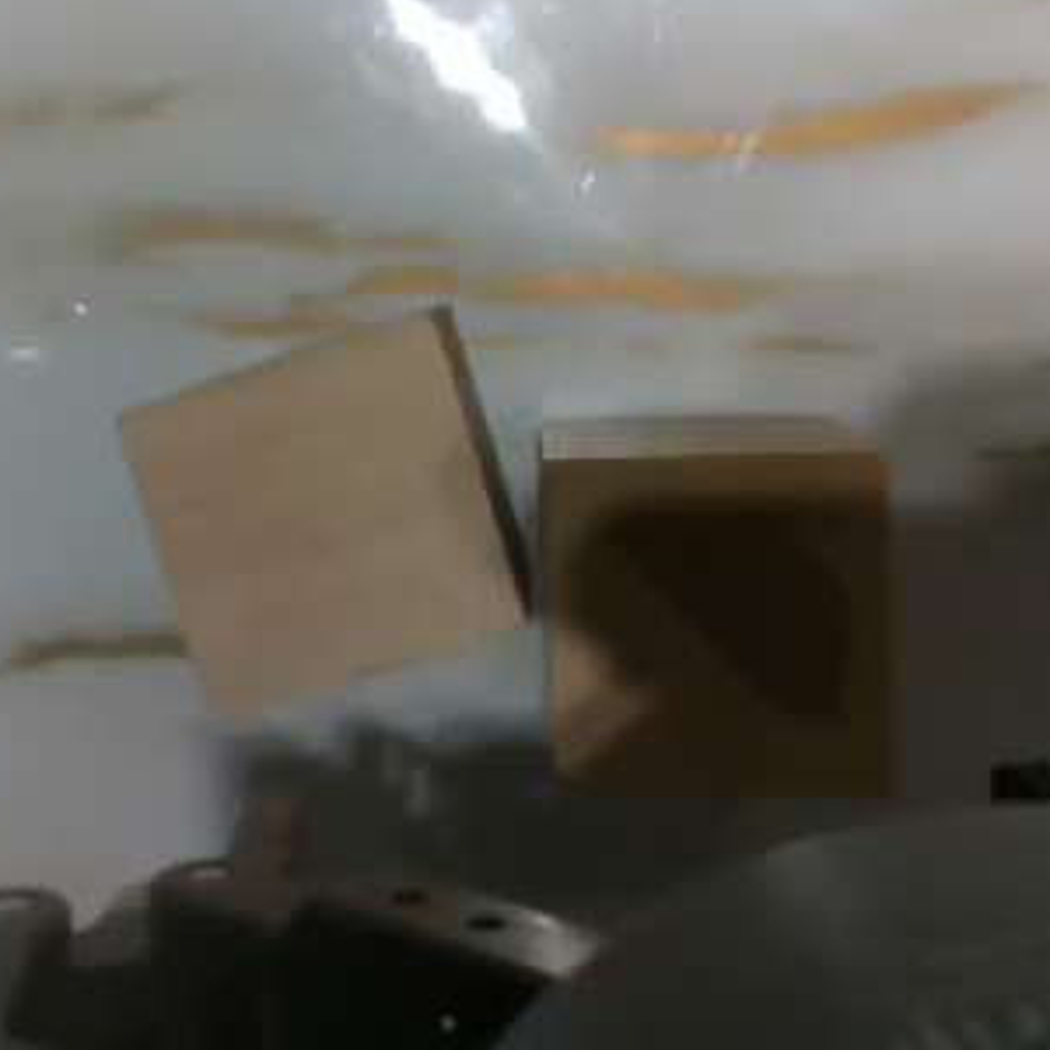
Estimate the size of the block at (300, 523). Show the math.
Real size ≈ 5.1 cm
Edge pixels: (165, 566), (496, 463)
Apparent size = sqrt((496 - 165)^2 + (566 - 463)^2) = 347 px
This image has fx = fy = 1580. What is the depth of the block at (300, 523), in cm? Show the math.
Distance from the camera = focal length * real size / apparent size = 1580 * 5.1 / 347 = 23.2 cm
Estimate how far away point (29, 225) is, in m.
0.28
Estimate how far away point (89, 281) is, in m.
0.28
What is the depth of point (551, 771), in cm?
28.3
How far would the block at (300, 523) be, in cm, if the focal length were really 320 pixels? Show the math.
Distance from the camera = focal length * real size / apparent size = 320 * 5.1 / 347 = 4.7 cm
